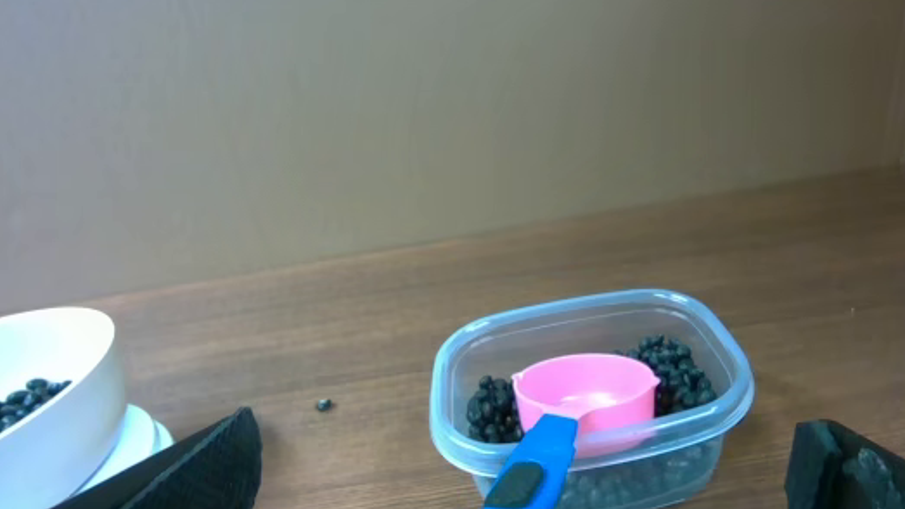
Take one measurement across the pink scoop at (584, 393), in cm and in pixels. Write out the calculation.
Physical span ~ 7.1 cm
Endpoints: (519, 406), (656, 379)
Span in the image = sqrt((656 - 519)**2 + (406 - 379)**2) = 140 px
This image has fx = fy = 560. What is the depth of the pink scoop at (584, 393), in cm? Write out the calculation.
Depth = focal length * physical span / span in the image = 560 * 7.1 / 140 = 28.4 cm
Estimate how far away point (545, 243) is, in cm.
59.6
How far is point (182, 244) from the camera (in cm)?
60.2
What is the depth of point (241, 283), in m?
0.60
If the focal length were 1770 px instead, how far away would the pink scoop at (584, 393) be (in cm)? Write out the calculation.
Depth = focal length * physical span / span in the image = 1770 * 7.1 / 140 = 89.8 cm
